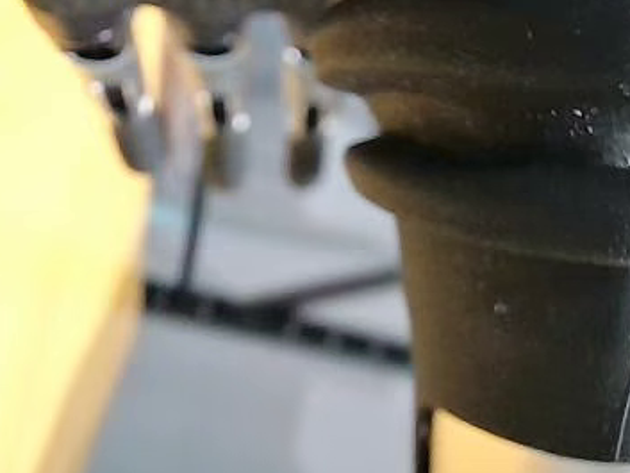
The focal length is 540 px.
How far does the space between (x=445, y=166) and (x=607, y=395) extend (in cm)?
3.4

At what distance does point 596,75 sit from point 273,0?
0.053m

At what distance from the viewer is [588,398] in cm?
6.9

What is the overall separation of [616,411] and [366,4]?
0.057 metres

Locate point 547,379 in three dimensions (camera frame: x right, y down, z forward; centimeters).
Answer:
(2.8, 1.8, 6.9)

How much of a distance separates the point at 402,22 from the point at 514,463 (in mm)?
58

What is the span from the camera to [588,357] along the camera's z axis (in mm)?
67

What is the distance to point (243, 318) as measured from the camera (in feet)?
1.956

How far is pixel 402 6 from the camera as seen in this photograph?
6.5 centimetres

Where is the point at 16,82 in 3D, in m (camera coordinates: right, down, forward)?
(-0.097, -0.050, 0.170)

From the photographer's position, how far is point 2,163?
17.0 centimetres

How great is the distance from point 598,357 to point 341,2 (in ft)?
0.173

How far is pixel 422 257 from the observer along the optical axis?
0.246ft

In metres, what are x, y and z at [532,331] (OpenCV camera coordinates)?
(0.026, 0.012, 0.068)

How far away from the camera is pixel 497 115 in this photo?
6.1 centimetres

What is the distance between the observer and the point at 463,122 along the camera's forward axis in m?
0.064

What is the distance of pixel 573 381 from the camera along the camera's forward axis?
0.068 m
